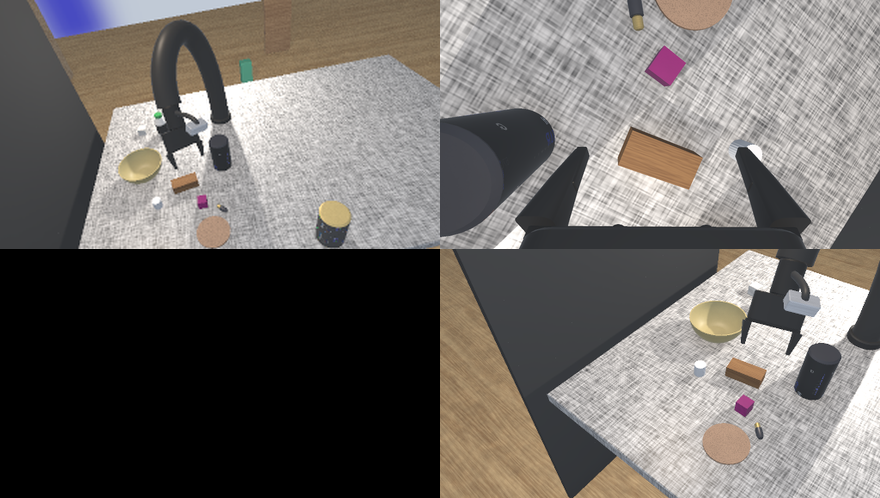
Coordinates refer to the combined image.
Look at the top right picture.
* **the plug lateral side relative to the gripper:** left
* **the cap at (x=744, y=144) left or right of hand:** right
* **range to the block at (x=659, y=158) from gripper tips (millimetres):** 105
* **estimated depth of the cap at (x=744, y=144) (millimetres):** 264
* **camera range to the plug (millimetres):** 226
